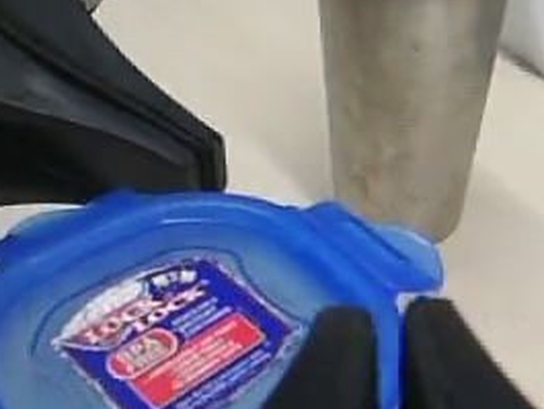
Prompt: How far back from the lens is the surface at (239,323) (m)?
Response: Close to 0.202 m.

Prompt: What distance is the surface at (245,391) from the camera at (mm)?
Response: I'd estimate 189 mm.

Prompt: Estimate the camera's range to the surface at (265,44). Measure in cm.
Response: Roughly 62.8 cm from the viewpoint.

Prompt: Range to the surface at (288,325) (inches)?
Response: Looks like 7.9 in.

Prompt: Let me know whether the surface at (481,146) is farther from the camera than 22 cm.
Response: yes

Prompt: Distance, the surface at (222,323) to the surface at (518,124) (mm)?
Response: Straight line: 389 mm.

